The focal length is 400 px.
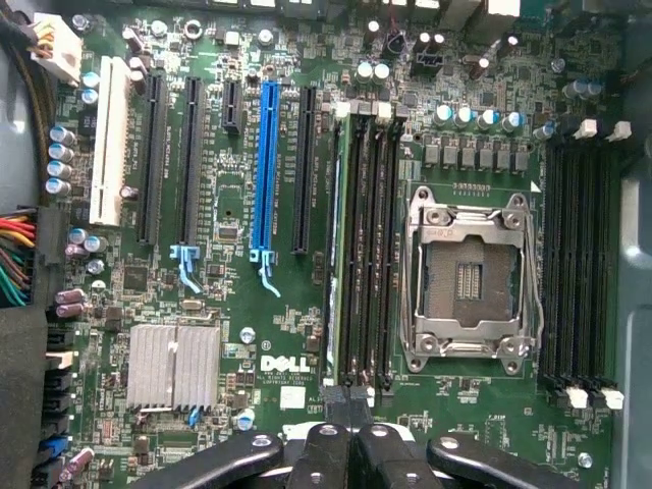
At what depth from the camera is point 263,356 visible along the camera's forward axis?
0.720 feet

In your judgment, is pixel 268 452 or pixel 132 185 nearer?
pixel 268 452

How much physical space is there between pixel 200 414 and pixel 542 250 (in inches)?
8.46

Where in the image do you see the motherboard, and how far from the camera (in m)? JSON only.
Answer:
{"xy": [234, 295], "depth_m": 0.220}

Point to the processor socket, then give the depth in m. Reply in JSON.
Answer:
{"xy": [469, 274], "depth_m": 0.227}

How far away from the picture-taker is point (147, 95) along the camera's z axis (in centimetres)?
21.1

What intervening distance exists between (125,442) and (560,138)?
29.1 cm

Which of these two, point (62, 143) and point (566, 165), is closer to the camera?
point (62, 143)

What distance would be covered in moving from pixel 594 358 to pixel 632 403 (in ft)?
0.10

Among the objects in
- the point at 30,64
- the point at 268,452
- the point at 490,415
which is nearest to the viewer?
the point at 268,452

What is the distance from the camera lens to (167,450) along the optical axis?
0.706ft

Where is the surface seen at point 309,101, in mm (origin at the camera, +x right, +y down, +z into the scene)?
(-9, -81, 218)

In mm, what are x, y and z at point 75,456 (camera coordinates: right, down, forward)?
(-131, 109, 208)

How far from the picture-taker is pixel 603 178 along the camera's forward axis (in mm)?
234

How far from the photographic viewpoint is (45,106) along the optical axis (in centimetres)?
20.9

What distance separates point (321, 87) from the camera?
227mm

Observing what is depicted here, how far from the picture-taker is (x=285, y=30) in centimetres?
22.7

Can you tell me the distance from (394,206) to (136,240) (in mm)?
143

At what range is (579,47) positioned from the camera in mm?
239
